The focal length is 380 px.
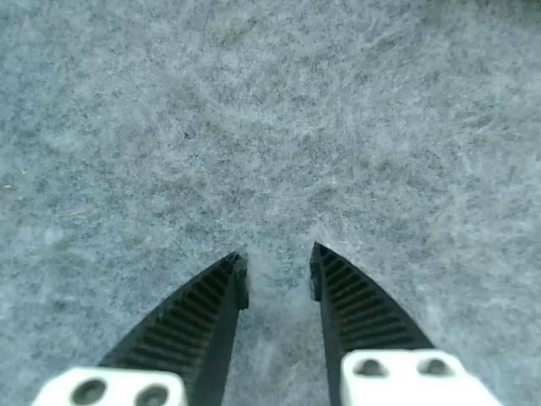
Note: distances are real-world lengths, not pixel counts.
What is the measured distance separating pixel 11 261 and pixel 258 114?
10.1cm

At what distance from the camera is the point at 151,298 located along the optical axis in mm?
130

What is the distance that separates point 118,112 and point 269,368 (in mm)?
102

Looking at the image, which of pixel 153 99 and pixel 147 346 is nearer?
pixel 147 346

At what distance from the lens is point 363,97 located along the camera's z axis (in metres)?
0.133

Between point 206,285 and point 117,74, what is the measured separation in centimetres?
8.6

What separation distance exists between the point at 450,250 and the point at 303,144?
6.0 centimetres

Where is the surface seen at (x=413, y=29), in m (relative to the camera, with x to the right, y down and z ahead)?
(0.050, -0.060, 0.134)

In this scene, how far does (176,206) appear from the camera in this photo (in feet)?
0.435

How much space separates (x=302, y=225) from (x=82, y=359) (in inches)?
3.41

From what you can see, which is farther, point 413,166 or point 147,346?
point 413,166

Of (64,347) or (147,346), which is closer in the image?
(147,346)

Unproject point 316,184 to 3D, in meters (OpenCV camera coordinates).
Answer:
(0.016, -0.006, 0.130)

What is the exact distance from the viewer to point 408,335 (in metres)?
0.091

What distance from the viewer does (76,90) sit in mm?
139

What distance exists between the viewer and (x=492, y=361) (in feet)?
0.399

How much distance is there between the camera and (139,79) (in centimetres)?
13.8

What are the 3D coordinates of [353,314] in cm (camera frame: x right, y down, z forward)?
(2.2, 2.9, 10.0)

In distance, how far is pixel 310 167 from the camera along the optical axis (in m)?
0.131

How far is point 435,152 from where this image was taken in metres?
0.129

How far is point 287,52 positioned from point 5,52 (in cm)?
10.6
